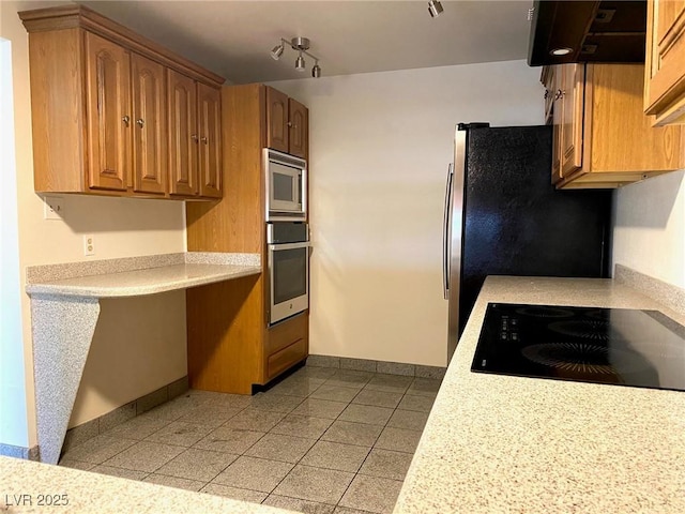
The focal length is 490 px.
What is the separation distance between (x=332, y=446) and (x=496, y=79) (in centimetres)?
271

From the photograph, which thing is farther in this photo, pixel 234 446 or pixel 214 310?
pixel 214 310

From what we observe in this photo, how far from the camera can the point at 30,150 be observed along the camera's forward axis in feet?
7.52

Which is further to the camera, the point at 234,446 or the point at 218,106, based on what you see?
the point at 218,106

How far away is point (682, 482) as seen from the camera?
57 cm

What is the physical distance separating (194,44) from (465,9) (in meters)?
1.71

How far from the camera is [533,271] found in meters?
2.61

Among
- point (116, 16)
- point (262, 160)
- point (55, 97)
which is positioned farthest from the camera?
point (262, 160)

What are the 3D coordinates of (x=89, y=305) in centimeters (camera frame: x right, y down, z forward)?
(-117, 22, 225)

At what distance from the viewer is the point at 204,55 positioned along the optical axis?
338cm

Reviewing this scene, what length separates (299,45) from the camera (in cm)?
309

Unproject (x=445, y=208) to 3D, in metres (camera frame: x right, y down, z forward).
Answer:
(0.73, -0.35, 3.46)

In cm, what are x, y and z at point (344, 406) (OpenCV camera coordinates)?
(1, 97, 317)

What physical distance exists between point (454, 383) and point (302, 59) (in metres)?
2.74

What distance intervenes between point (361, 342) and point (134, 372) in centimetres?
172

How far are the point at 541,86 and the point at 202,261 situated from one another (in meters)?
2.67

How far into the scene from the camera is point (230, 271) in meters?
2.98

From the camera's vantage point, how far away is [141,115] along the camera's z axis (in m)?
2.60

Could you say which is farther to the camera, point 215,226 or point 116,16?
point 215,226

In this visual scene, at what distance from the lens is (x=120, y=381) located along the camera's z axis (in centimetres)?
290

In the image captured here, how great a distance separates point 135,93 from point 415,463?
252 centimetres

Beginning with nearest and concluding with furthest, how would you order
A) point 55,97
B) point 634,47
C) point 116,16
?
1. point 634,47
2. point 55,97
3. point 116,16

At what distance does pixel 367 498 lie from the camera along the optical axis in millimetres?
2084
